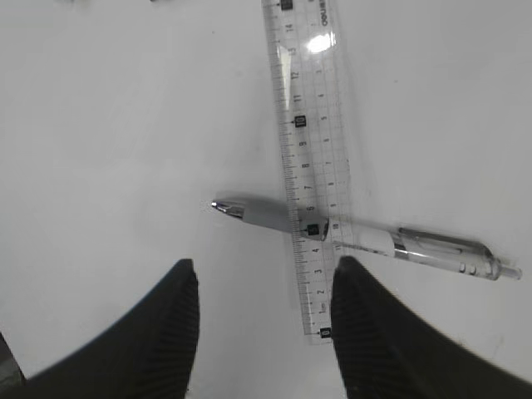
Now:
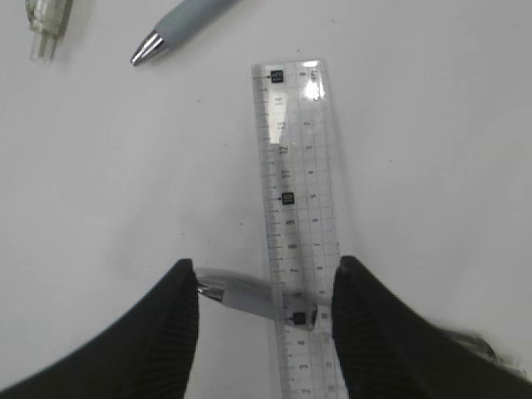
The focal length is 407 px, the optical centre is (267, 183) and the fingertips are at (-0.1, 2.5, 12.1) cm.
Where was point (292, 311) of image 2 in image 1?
[306, 223]
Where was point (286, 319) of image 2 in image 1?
[301, 231]
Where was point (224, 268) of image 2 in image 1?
[243, 189]
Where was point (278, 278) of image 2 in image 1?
[292, 194]
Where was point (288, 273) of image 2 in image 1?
[302, 190]
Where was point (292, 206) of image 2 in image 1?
[304, 128]
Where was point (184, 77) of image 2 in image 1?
[197, 9]
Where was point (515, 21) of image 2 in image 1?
out of view
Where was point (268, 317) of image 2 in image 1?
[284, 230]
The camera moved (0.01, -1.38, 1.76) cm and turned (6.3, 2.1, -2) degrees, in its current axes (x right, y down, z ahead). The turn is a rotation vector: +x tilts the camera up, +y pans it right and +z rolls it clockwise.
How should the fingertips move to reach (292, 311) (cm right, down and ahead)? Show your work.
Same point in image 1: (306, 223)
Lens distortion: small
Without the rotation = (306, 223) rotated by (-6.3, -2.1, 2) degrees = (289, 270)
Parallax in y = 270 − 311 = -41 px
Pixels from centre = 270 − 183 = 87 px
Depth = (focal length × move down − pixels from centre × move ahead) ÷ parallax = (407 × (-1.38) − 87 × 1.76) ÷ (-41) = (-561.66 − 153.12) ÷ (-41) = -714.78 ÷ (-41) = 17.4 cm
Right of the camera = (x − centre x) × depth ÷ focal length = (292 − 267) × 17.4 ÷ 407 = 1.1 cm
Down from the camera = (y − centre y) × depth ÷ focal length = (311 − 183) × 17.4 ÷ 407 = 5.5 cm
From the fingertips = (right, down, depth) − fingertips = (1.1, 5.5, 17.4) − (-0.1, 2.5, 12.1) = (1.2, 3.0, 5.3) cm
Would the fingertips close on that exact spot? no
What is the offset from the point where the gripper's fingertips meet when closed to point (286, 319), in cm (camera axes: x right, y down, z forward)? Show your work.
Same point in image 1: (301, 231)
Lens distortion: small
Without the rotation = (301, 231) rotated by (-6.3, -2.1, 2) degrees = (284, 278)
Parallax in y = 278 − 319 = -41 px
Pixels from centre = 278 − 183 = 95 px
Depth = (focal length × move down − pixels from centre × move ahead) ÷ parallax = (407 × (-1.38) − 95 × 1.76) ÷ (-41) = (-561.66 − 167.2) ÷ (-41) = -728.86 ÷ (-41) = 17.8 cm
Right of the camera = (x − centre x) × depth ÷ focal length = (286 − 267) × 17.8 ÷ 407 = 0.8 cm
Down from the camera = (y − centre y) × depth ÷ focal length = (319 − 183) × 17.8 ÷ 407 = 5.9 cm
From the fingertips = (right, down, depth) − fingertips = (0.8, 5.9, 17.8) − (-0.1, 2.5, 12.1) = (0.9, 3.4, 5.7) cm
Would the fingertips close on that exact spot? no
